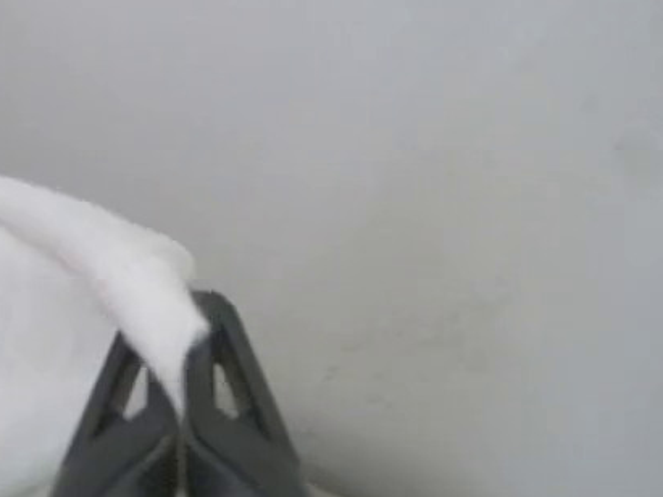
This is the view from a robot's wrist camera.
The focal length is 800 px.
[request] Check whether the surface at [412, 486] lies at a greater depth than the surface at [36, 154].
[A] No
[B] Yes
[reply] B
[request] What's the z-distance of the surface at [452, 436] from the camera?
[A] 5.5 in
[B] 10.2 in
[C] 3.0 in
[D] 18.7 in
[reply] D
[request] If you measured from the camera, would the surface at [471, 171] or the surface at [565, 389] be closer?
[A] the surface at [471, 171]
[B] the surface at [565, 389]
[reply] A
[request] What's the distance between the surface at [36, 154] and the surface at [412, 486]?
[A] 20.5 in
[B] 12.8 in
[C] 32.9 in
[D] 8.0 in
[reply] B
[request] How far is the surface at [8, 115] from me, looking through this camera?
[A] 27.1 in
[B] 124.0 in
[C] 58.0 in
[D] 12.7 in
[reply] D
